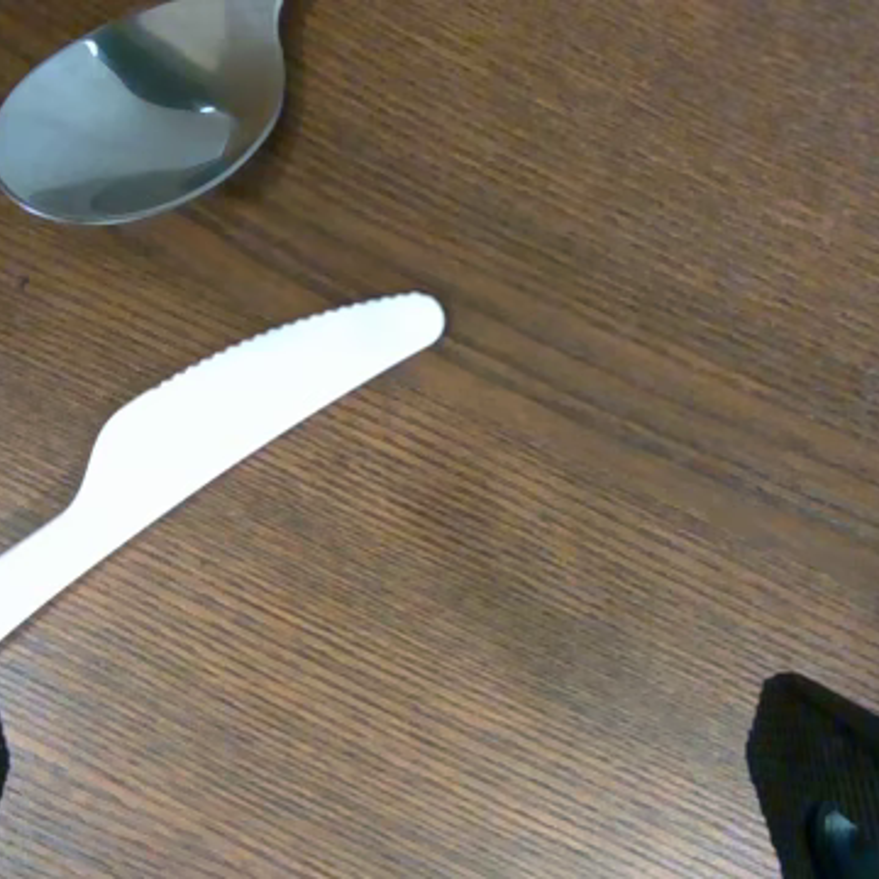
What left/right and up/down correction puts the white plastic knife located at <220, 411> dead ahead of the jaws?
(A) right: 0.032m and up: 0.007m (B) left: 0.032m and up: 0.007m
B

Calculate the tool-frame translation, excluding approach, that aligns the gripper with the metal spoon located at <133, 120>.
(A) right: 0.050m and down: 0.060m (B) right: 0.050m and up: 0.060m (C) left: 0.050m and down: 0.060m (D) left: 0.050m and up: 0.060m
D

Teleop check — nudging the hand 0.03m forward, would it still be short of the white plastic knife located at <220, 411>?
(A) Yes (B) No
A

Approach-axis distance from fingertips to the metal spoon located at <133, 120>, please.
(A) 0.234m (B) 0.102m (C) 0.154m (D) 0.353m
B

